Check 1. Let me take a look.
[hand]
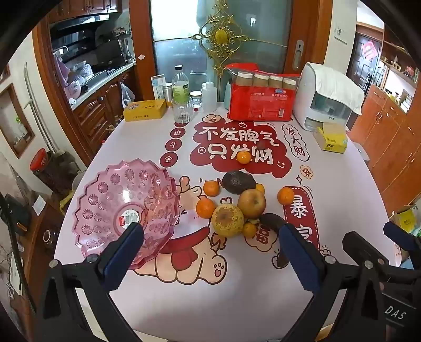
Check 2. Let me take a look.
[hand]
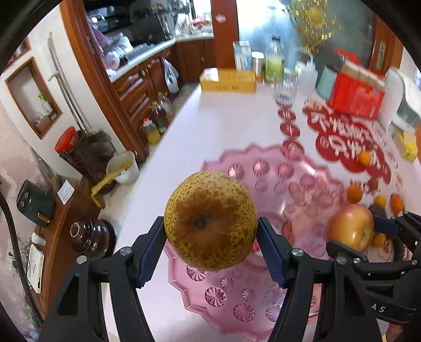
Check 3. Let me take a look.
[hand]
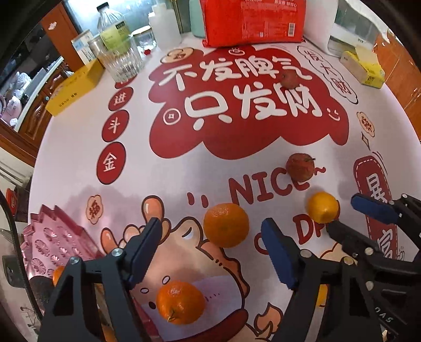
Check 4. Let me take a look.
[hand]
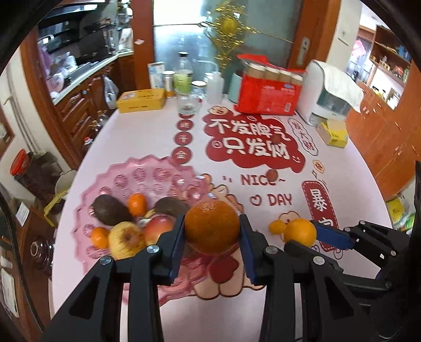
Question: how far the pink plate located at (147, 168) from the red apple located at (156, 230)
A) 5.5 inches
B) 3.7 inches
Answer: A)

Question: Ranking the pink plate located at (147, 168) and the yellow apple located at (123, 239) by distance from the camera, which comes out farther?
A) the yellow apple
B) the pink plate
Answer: B)

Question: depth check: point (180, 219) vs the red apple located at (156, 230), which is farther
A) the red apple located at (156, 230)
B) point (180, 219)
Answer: A)

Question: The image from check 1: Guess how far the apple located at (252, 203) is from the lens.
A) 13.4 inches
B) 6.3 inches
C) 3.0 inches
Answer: A)

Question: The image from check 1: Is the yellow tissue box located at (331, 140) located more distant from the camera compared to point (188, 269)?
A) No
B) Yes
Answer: B)

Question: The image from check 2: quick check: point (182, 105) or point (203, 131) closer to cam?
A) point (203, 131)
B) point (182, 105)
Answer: A)

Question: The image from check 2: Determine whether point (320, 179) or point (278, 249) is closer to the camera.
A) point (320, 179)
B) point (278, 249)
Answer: B)

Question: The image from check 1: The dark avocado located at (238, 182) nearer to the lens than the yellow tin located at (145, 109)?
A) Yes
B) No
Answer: A)

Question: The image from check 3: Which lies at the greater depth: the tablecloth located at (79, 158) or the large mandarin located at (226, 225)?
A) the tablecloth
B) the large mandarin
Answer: A)

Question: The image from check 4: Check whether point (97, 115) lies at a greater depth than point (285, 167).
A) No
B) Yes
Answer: B)

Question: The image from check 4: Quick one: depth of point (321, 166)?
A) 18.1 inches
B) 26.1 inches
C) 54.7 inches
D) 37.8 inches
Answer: A)

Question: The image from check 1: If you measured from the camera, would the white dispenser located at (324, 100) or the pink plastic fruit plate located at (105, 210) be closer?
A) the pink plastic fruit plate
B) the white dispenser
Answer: A)

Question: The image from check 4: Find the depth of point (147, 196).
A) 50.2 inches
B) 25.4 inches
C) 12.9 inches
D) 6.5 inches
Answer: C)

